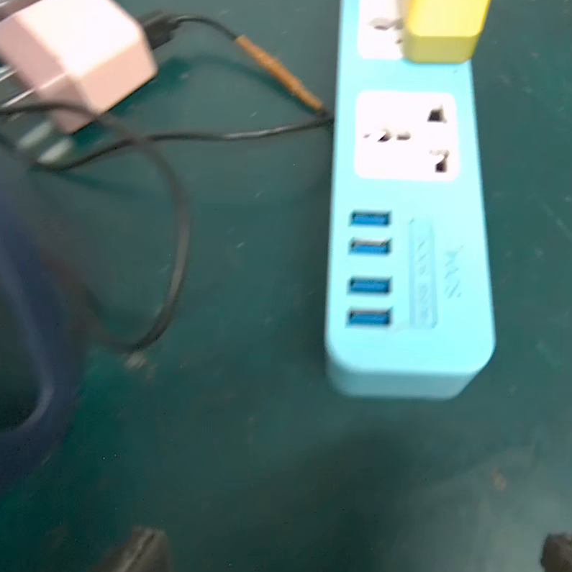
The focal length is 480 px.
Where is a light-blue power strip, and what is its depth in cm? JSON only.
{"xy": [408, 307], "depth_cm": 13.9}
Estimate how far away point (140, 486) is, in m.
0.146
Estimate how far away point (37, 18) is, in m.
0.189
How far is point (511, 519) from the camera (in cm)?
14.7
